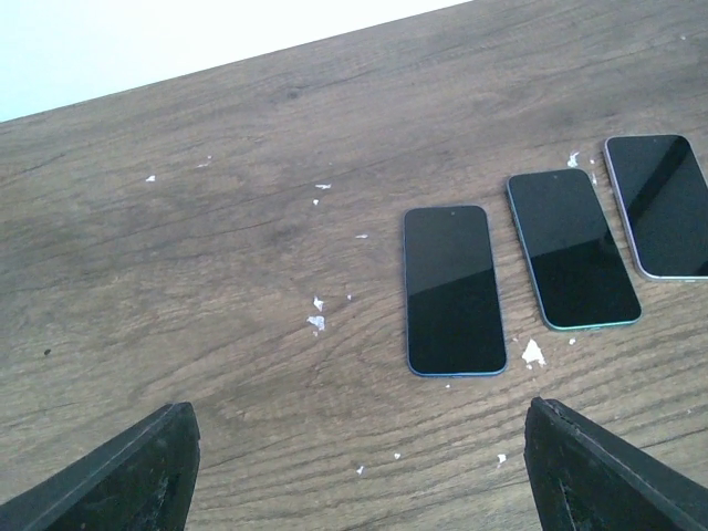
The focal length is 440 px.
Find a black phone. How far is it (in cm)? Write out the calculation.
Position in the image: (454, 312)
Edge pixels: (406, 293), (495, 289)
Span in pixels = √((495 - 406)² + (293 - 289)²) = 89 px
True span ≈ 6.9 cm
Distance = focal length × true span / span in pixels = 440 × 6.9 / 89 = 34.1 cm
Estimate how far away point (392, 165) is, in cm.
42.1
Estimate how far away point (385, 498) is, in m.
0.279
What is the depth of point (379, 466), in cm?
28.9
